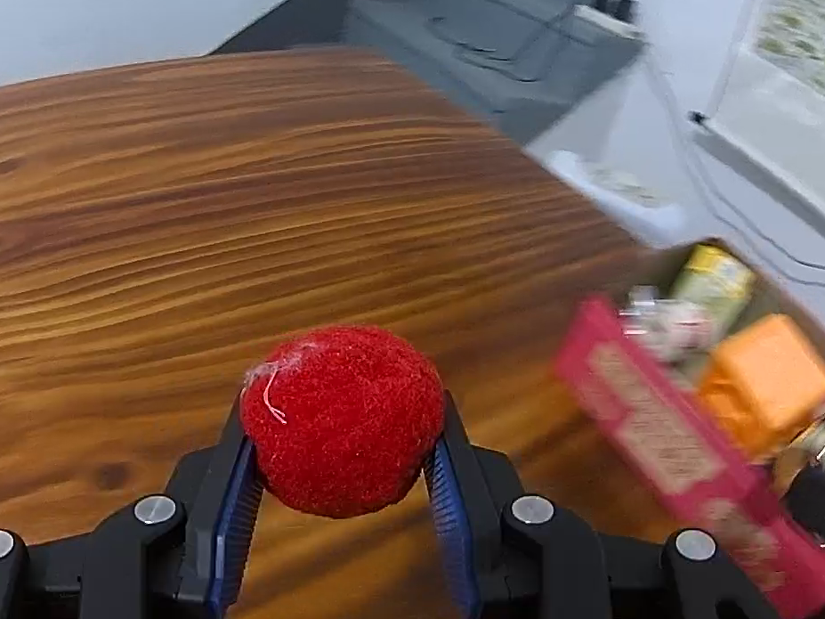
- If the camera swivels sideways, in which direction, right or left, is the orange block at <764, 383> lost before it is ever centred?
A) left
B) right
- A
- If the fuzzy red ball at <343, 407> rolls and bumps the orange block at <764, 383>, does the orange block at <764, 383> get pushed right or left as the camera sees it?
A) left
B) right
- B
